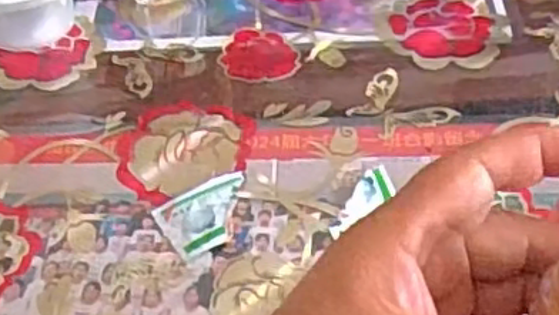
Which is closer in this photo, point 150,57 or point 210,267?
point 210,267

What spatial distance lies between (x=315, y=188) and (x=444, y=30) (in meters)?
0.150

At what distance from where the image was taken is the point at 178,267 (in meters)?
0.380

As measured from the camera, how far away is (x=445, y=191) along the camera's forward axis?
245 mm

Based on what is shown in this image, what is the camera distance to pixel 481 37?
1.617 ft

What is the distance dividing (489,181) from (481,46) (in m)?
0.258

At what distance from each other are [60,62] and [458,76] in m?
0.237

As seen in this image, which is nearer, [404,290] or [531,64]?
[404,290]

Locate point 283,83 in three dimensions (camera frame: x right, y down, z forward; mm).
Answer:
(2, -43, 473)

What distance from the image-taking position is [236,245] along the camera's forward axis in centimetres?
38.8

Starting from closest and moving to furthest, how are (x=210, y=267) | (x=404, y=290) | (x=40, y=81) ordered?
(x=404, y=290) < (x=210, y=267) < (x=40, y=81)

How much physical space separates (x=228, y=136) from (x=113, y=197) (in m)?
0.071

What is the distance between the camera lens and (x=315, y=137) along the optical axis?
0.439 m

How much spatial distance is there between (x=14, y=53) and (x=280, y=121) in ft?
0.584

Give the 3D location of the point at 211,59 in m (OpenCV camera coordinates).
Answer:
(-0.041, -0.060, 0.493)

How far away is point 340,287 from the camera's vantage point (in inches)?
9.37

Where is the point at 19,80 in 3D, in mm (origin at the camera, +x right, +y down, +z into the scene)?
(-155, -46, 479)

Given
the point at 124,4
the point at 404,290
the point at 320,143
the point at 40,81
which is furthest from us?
the point at 124,4

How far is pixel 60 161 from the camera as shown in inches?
17.10

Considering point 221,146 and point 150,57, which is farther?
point 150,57

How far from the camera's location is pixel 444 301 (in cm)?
25.4

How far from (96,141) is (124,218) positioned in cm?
6.1

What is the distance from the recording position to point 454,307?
0.258 meters
